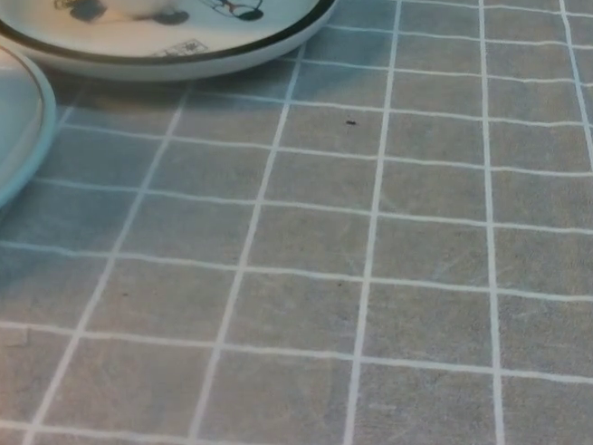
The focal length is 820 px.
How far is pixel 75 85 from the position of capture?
0.42 meters

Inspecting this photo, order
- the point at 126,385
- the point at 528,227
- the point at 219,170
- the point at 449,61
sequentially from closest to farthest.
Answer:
the point at 126,385, the point at 528,227, the point at 219,170, the point at 449,61

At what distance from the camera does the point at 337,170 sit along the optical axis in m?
0.37

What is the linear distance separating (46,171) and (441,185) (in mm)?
169

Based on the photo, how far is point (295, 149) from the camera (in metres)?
0.38

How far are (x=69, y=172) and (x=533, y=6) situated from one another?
28.6 cm

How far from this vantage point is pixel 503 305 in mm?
303

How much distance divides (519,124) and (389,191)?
0.09m

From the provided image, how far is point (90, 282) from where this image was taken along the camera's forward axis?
317 millimetres

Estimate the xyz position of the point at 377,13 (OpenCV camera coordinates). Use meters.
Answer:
(0.047, -0.121, 0.478)

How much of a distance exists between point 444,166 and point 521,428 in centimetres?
14.3

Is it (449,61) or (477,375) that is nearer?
(477,375)

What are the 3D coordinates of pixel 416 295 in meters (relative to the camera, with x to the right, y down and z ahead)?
(0.045, 0.028, 0.309)

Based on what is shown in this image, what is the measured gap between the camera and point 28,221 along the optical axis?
34.3cm

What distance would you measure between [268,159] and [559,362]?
0.16 metres

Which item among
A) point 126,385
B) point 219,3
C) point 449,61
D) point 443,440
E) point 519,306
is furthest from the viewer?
point 219,3

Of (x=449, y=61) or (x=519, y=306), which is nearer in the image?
(x=519, y=306)

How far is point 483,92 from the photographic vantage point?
414 mm

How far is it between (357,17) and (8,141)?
209 millimetres

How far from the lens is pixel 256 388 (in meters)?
0.28

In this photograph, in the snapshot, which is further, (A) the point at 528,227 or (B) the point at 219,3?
(B) the point at 219,3

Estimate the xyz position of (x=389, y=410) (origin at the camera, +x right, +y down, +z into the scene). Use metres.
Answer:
(0.031, 0.062, 0.269)

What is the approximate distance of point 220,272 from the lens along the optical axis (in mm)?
320
